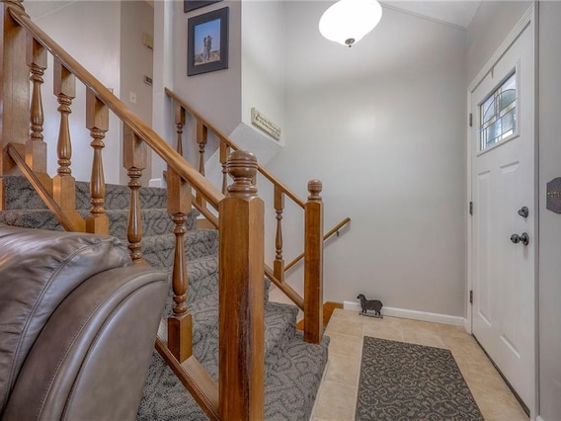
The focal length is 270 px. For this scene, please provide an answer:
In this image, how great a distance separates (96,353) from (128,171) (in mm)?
722

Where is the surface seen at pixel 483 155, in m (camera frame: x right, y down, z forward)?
(1.53, -0.41, 2.07)

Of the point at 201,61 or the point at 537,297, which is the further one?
the point at 201,61

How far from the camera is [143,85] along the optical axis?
3.20 meters

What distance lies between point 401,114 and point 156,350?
2.65m

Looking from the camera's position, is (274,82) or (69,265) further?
(274,82)

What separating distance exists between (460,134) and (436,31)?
0.98 metres

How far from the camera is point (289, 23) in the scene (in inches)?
115

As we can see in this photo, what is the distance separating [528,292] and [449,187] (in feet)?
3.89

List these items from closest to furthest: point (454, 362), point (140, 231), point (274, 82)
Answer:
point (140, 231)
point (454, 362)
point (274, 82)

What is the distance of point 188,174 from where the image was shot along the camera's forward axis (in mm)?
894

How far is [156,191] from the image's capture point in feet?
6.55

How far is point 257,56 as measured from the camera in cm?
236

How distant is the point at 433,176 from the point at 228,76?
77.7 inches

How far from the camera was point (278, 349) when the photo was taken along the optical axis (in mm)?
1472

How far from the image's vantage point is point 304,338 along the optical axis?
1659mm

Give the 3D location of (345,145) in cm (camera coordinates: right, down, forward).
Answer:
(65, -65, 274)

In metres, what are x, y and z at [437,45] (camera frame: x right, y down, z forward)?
(1.41, -1.48, 2.47)

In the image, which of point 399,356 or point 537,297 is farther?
point 399,356

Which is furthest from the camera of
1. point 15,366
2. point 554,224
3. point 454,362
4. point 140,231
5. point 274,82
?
point 274,82

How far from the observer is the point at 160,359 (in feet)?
3.49

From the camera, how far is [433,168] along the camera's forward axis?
2.48m

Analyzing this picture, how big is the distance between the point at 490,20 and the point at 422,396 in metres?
2.48
